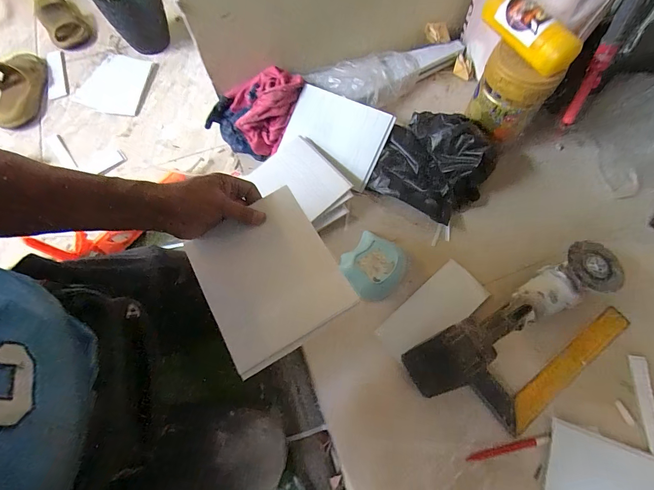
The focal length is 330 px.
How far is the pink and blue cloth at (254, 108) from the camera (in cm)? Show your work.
Opposite edges: (272, 66), (236, 153)
True size ≈ 20.2 cm
Apparent size = √((272 - 236)² + (153 - 66)²) = 94 px
Depth = focal length · true size / apparent size = 330 · 20.2 / 94 = 70.9 cm
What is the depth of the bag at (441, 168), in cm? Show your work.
Opposite edges: (391, 130), (489, 176)
True size ≈ 21.4 cm
Apparent size = √((489 - 391)² + (176 - 130)²) = 108 px
Depth = focal length · true size / apparent size = 330 · 21.4 / 108 = 65.4 cm
